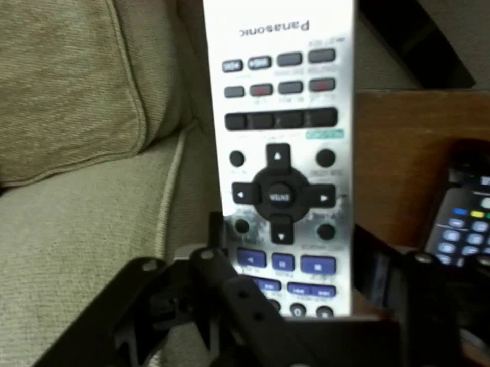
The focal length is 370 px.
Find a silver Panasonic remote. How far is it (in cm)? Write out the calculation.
Position in the image: (278, 41)
Edges: (218, 158), (351, 158)
Size in pixels = 351 - 218 = 133 px
Actual size ≈ 4.9 cm
Distance = focal length · actual size / size in pixels = 370 · 4.9 / 133 = 13.6 cm
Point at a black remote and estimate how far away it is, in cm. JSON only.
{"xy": [471, 214], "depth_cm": 22.4}
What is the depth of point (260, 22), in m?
0.127
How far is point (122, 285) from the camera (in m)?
0.108
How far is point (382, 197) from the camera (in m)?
0.255
